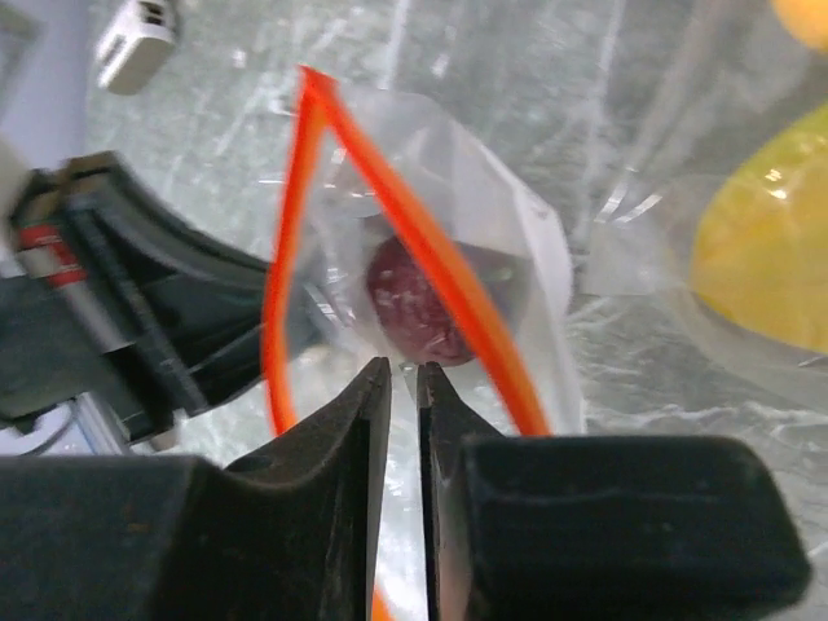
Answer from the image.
sideways move needed to align with the bag at column 427, row 255 (millimetres)? No need to be exact.
right: 4mm
